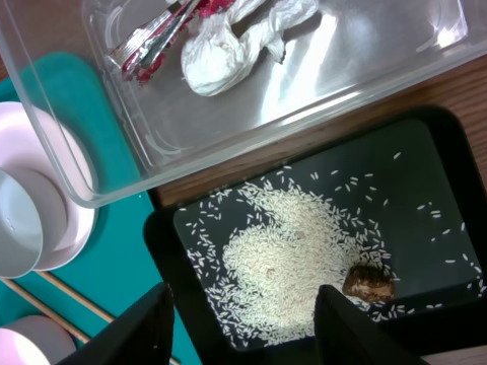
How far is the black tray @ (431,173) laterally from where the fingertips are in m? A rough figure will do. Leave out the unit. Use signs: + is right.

0.15

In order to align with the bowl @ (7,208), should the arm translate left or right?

left

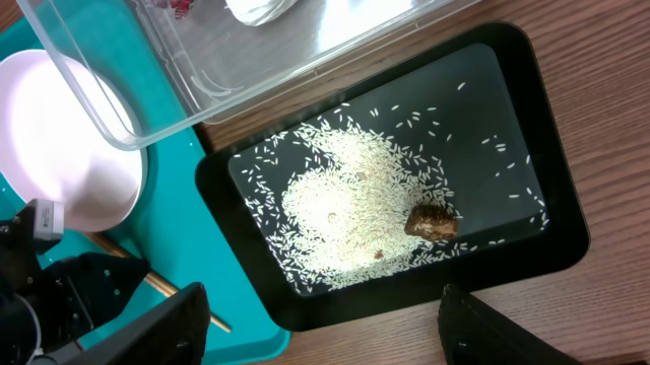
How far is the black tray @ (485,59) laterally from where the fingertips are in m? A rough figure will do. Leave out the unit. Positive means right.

0.12

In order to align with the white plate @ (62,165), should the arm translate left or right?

left

